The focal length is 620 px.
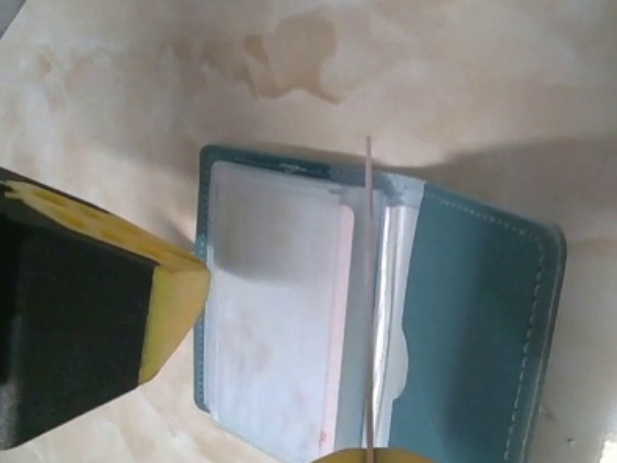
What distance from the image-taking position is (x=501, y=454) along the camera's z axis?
0.514ft

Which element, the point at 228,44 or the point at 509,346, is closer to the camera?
the point at 509,346

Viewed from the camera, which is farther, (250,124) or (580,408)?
(250,124)

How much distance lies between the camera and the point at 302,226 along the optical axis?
0.192m

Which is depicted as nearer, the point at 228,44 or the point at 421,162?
the point at 421,162

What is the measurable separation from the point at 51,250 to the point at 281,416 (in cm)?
9.7

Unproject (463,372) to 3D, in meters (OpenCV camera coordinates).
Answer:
(0.042, 0.038, 0.162)

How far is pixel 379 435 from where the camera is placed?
0.184m

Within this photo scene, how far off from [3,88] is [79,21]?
0.242 ft

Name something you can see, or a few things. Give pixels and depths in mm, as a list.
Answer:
- thin pale credit card [369, 273]: 179 mm

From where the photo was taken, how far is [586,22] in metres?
0.143

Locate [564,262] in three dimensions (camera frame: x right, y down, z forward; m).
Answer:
(0.065, 0.008, 0.151)

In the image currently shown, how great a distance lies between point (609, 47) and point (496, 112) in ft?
0.103

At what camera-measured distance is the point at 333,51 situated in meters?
0.192

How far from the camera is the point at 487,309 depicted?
0.511ft

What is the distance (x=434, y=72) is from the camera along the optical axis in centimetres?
17.1

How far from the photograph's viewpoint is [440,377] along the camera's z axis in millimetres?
167

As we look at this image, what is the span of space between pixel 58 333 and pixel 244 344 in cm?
7.3
